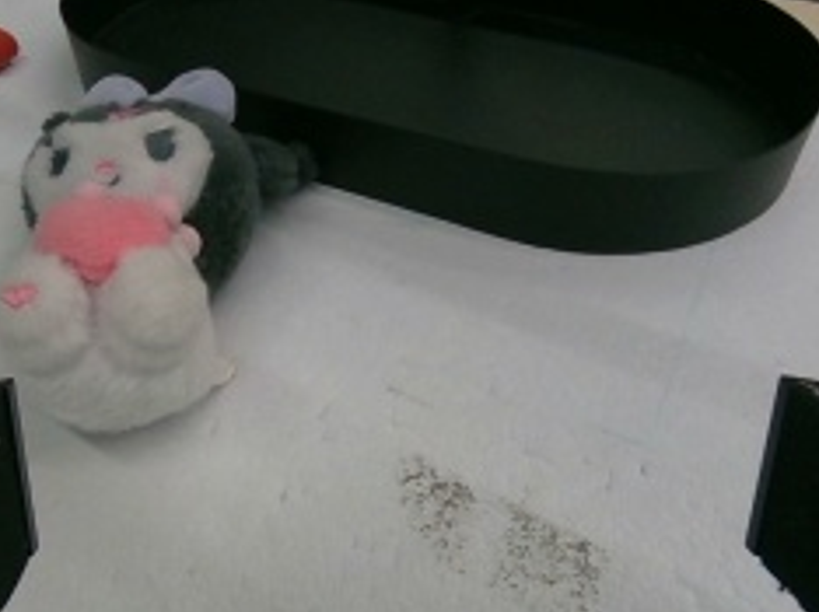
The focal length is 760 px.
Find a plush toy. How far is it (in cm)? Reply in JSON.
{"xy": [152, 180], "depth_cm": 19.1}
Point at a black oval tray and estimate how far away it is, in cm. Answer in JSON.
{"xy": [572, 106], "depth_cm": 29.2}
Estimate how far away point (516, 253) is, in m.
0.24
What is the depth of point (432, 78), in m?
0.31
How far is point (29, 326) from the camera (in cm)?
16.0
